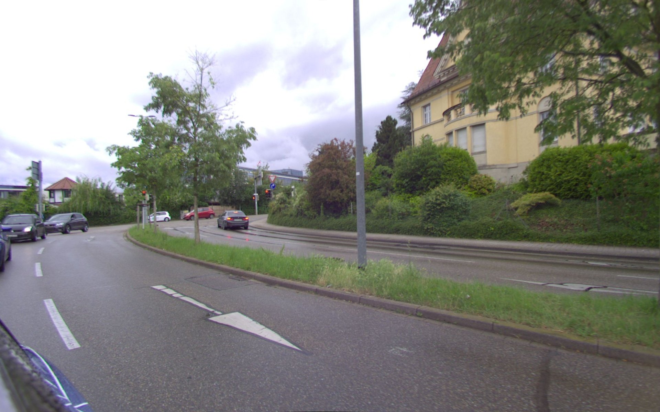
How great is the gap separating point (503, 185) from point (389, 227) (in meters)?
6.41

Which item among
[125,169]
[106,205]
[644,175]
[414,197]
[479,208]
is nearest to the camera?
[644,175]

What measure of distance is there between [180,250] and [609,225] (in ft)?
49.4

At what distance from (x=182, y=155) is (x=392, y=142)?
19778mm

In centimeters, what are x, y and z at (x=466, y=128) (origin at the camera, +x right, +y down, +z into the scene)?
(960, -505, 2331)

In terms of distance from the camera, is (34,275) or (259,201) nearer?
(34,275)

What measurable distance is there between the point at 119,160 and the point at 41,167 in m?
33.8

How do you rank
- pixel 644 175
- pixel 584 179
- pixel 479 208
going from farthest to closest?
pixel 479 208 > pixel 584 179 > pixel 644 175

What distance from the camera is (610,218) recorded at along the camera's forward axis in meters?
12.7

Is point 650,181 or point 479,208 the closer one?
point 650,181

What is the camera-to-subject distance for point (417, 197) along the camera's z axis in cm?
1958

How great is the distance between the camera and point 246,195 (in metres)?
57.2

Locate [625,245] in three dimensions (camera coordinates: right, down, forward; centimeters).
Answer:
(1019, 136, 1162)

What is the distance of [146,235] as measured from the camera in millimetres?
18658

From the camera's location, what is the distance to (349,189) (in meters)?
22.9

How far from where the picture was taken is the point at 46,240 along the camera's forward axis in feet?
63.9

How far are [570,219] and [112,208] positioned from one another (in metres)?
56.3

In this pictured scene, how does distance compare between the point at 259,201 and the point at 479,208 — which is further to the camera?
the point at 259,201

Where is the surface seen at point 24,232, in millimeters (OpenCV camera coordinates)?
(-16119, 1441, 18390)

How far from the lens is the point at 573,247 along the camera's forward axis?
461 inches

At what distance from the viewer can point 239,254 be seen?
9.39 metres

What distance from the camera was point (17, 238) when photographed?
18.2m

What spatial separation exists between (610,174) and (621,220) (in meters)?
2.10
